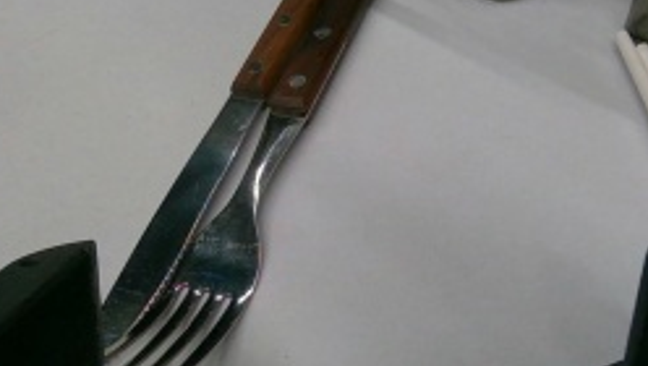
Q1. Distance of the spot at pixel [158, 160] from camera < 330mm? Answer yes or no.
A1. yes

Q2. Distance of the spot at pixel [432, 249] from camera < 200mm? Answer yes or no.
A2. yes

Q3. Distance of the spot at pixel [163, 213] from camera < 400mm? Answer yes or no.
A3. yes

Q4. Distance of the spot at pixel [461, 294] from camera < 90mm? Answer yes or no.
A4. no

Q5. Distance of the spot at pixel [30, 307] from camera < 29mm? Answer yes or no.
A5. no

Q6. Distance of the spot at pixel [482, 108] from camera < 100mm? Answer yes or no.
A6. no

